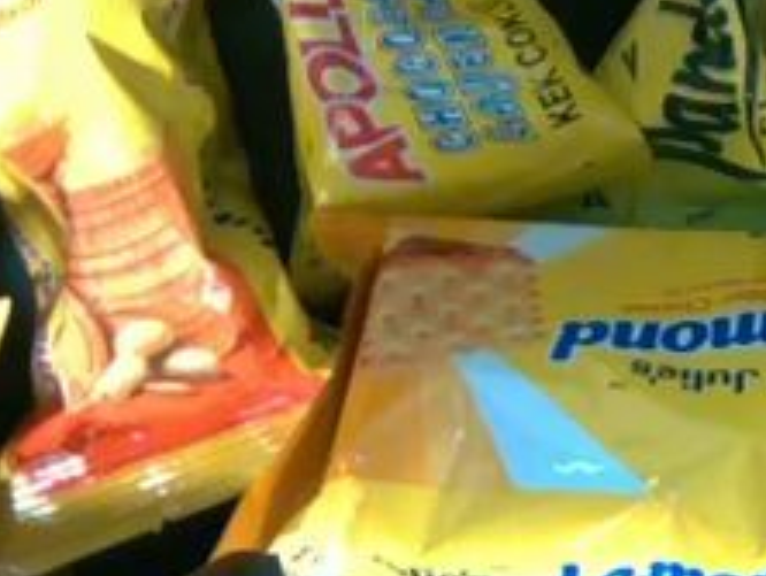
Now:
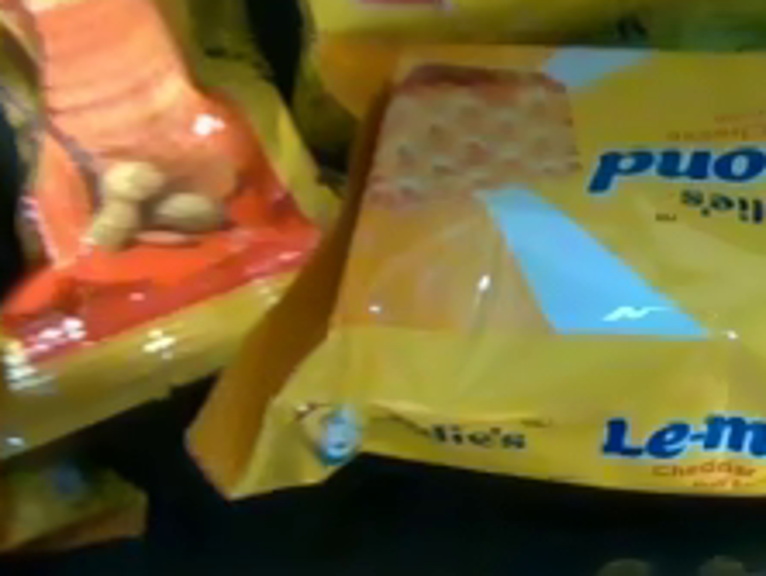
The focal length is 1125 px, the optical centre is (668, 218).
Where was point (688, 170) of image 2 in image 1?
[638, 341]
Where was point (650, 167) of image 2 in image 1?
[605, 337]
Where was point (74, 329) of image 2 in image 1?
[76, 466]
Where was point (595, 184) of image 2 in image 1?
[557, 352]
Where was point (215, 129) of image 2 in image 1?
[221, 292]
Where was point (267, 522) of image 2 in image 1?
out of view
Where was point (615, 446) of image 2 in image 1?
out of view
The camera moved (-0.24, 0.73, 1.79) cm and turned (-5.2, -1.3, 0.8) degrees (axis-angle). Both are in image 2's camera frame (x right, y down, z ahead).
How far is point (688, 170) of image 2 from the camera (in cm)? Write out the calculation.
Same point in image 1: (638, 341)
Lens distortion: small
Without the rotation = (638, 341) rotated by (5.2, 1.3, -0.8) degrees = (665, 239)
Parallax in y = 239 − 170 = 69 px
Pixels from centre = 239 − 218 = 21 px
Depth = (focal length × move down − pixels from centre × move ahead) / parallax = (1125 × 0.73 − 21 × 1.79) / 69 = (821.25 − 37.59) / 69 = 783.66 / 69 = 11.4 cm
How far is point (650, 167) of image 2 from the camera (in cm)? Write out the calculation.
Same point in image 1: (605, 337)
Lens distortion: small
Without the rotation = (605, 337) rotated by (5.2, 1.3, -0.8) degrees = (632, 235)
Parallax in y = 235 − 167 = 68 px
Pixels from centre = 235 − 218 = 17 px
Depth = (focal length × move down − pixels from centre × move ahead) / parallax = (1125 × 0.73 − 17 × 1.79) / 68 = (821.25 − 30.43) / 68 = 790.82 / 68 = 11.6 cm
